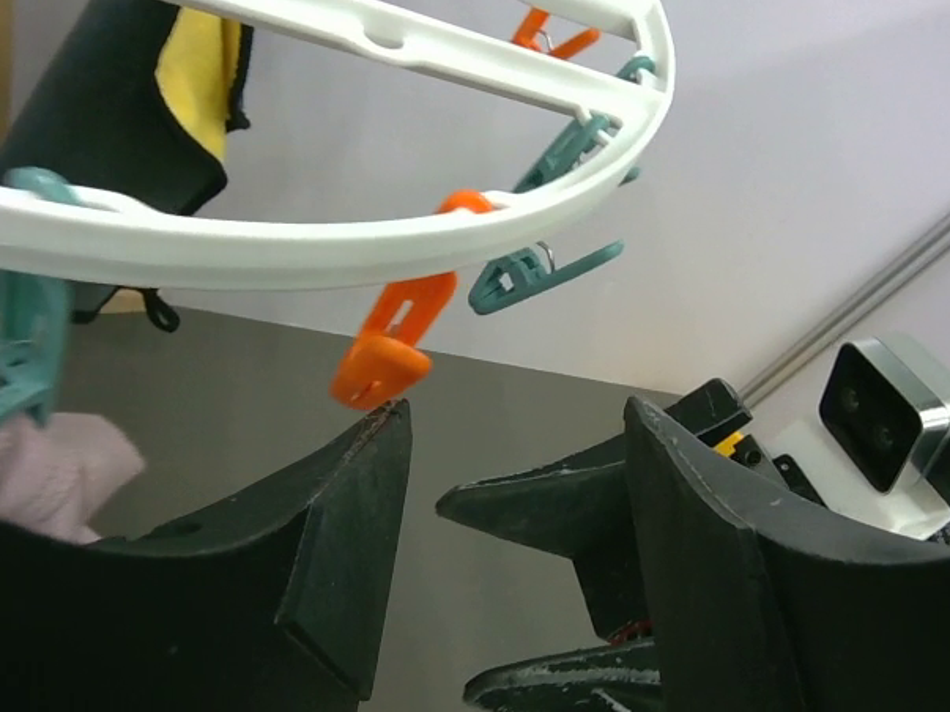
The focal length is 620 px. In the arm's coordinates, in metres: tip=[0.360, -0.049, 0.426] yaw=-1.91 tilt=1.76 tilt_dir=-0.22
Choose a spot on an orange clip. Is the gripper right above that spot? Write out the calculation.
Orange clip: pixel (383, 364)
Spot straight below the gripper: below the image
Offset right in the image ~ -0.031 m
Offset up in the image ~ 0.019 m
Image right, in the arm's axes = (cos(yaw), sin(yaw)) = (cos(-1.91), sin(-1.91)) = (-0.333, -0.943)
Image up, in the arm's axes = (-sin(yaw), cos(yaw)) = (0.943, -0.333)
Move = offset right * image right + offset up * image up = -0.031 * (-0.333, -0.943) + 0.019 * (0.943, -0.333) = (0.028, 0.023) m
Goal = tip + move = (0.360, -0.049) + (0.028, 0.023) = (0.388, -0.026) m
Distance to move = sqrt(0.028**2 + 0.023**2) = 0.036 m
Lined up (within 0.02 m)? 0.036 >= 0.02, so no
